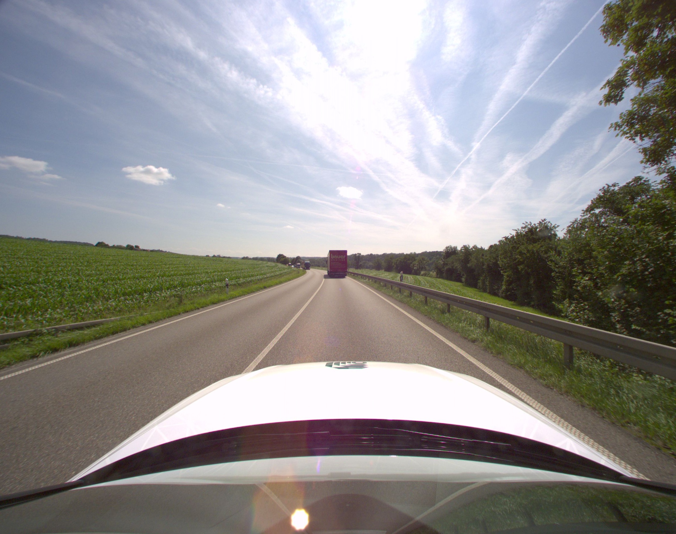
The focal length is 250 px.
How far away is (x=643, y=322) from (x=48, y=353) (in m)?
11.0

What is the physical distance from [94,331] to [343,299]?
330 inches

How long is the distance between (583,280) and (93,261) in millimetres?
45910

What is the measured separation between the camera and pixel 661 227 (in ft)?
15.5

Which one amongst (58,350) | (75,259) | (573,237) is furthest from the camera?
(75,259)

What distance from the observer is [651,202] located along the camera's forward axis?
4801 millimetres

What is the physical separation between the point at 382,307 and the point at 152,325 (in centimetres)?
716

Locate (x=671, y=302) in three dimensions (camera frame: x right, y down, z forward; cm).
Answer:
(528, 59, 407)

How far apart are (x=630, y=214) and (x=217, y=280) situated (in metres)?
28.9

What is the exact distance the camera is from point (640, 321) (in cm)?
465

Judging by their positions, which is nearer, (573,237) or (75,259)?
(573,237)

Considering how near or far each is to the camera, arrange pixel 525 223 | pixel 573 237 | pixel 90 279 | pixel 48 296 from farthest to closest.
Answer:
pixel 525 223, pixel 90 279, pixel 573 237, pixel 48 296

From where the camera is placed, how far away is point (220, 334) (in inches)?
235

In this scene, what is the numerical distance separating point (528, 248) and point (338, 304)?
24852mm

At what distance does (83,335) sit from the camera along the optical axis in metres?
5.42

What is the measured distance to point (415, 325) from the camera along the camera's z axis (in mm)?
6471

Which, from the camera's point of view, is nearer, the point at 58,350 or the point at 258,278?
the point at 58,350

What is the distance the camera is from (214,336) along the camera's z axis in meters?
5.81

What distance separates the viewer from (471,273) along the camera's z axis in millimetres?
64472

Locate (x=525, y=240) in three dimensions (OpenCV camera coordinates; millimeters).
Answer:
(22615, -3037, 31213)

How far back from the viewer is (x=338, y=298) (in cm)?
1231

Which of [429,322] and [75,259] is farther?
[75,259]

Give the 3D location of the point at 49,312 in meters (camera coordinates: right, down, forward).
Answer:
(-13.00, 2.06, 11.21)
